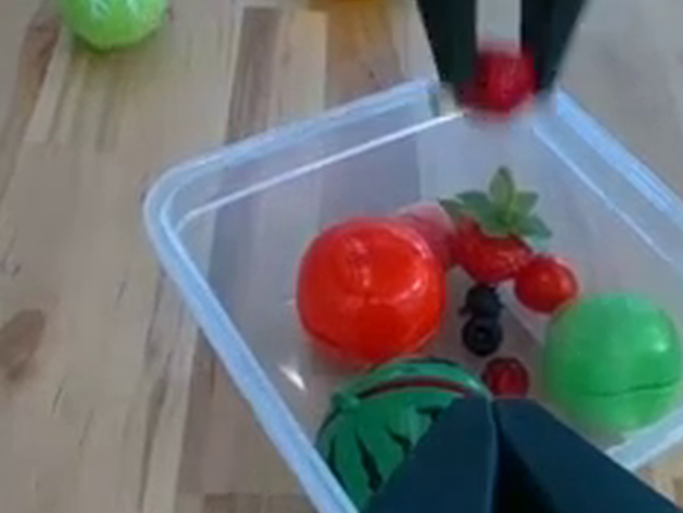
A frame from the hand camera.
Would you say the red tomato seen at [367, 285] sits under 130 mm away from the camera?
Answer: No.
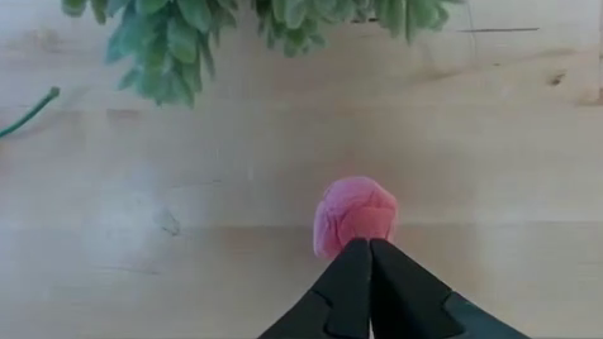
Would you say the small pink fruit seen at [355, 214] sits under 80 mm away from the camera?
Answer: No.
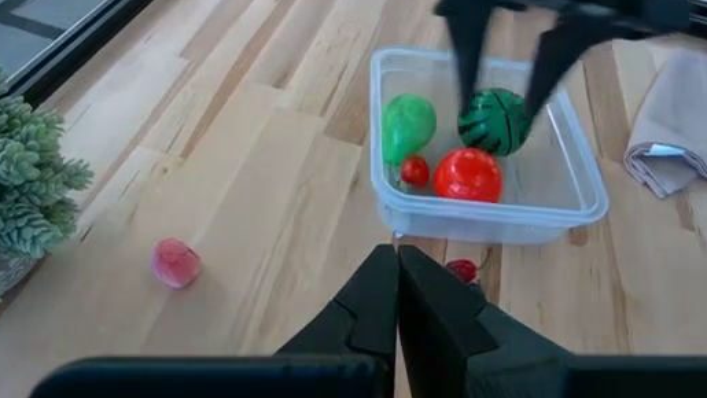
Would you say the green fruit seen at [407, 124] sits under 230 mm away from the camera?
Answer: No.
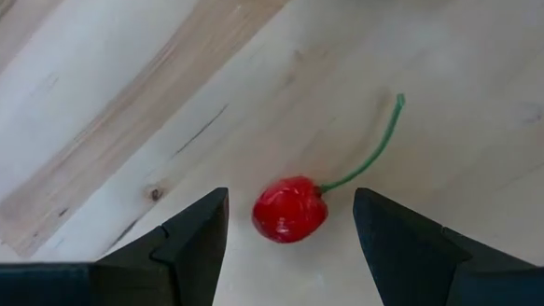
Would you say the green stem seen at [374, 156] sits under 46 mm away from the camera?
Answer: No.
